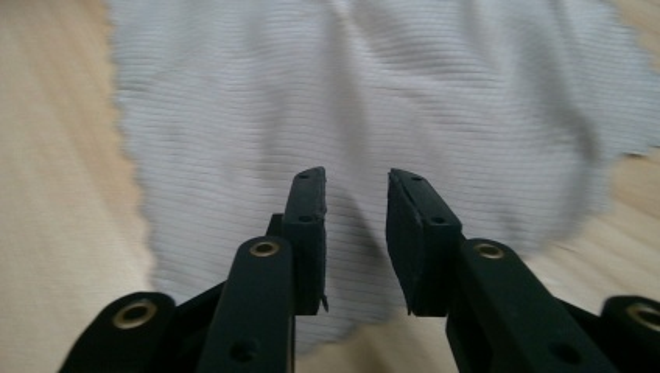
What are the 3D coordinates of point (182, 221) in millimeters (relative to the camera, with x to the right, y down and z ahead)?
(-54, 13, 125)

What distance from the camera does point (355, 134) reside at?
0.453ft

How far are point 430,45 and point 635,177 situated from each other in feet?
0.324

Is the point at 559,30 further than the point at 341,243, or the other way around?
the point at 559,30

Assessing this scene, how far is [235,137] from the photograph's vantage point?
14.0 cm

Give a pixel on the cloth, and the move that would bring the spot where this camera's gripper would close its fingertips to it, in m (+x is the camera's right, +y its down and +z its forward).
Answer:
(374, 94), offset (0.011, -0.047, 0.035)

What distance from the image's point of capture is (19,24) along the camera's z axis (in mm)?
171

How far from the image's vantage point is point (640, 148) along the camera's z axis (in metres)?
0.134

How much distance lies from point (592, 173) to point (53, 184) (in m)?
0.211

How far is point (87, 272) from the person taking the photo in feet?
0.388

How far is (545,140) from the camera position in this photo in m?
0.136

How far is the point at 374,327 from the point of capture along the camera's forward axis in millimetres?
109

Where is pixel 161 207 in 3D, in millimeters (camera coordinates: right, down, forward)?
(-64, 8, 128)

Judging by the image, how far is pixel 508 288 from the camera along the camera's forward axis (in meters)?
0.057

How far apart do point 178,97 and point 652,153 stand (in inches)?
7.76

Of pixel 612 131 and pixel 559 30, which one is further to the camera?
pixel 559 30

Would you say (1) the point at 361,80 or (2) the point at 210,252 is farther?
(1) the point at 361,80

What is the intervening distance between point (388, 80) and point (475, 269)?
4.26 inches
